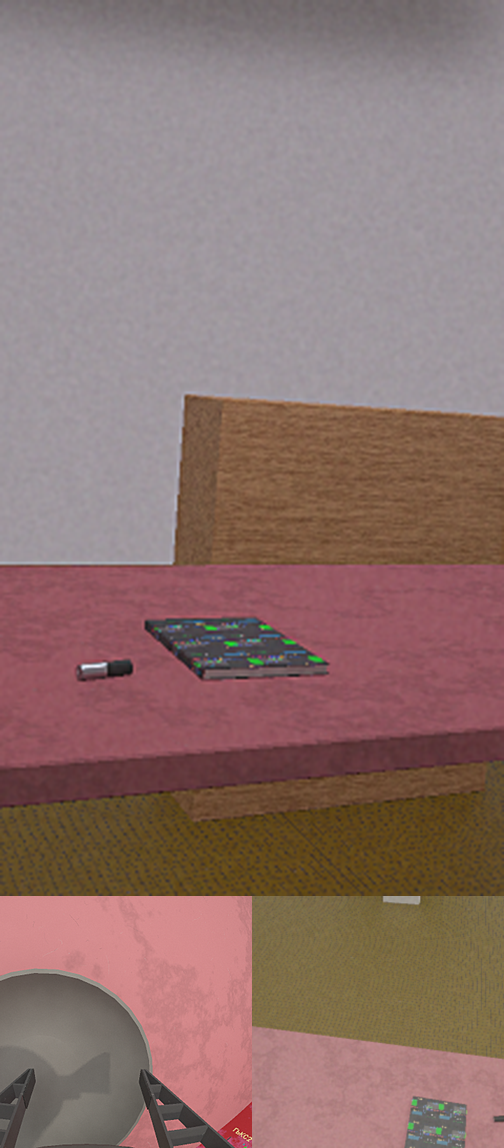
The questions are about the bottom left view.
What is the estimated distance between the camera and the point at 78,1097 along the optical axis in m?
0.197

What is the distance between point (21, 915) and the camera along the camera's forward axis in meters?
0.155

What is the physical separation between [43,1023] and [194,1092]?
0.691 feet

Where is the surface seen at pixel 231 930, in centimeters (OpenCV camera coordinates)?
(15.2, -12.5, 26.4)

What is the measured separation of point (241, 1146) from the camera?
0.886ft

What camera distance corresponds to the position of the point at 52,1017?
0.569ft

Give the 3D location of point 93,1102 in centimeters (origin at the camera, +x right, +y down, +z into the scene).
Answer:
(-3.0, 7.8, 19.9)

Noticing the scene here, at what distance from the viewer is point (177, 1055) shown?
9.69 inches

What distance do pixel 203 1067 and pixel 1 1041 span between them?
0.237 meters

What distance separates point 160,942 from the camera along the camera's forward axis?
0.216m

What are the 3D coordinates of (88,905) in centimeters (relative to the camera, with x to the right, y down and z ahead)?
(-3.1, -10.8, 17.9)

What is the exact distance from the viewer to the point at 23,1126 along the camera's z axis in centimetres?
17.2

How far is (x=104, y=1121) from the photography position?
0.632 ft

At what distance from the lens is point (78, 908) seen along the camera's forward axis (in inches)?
6.92
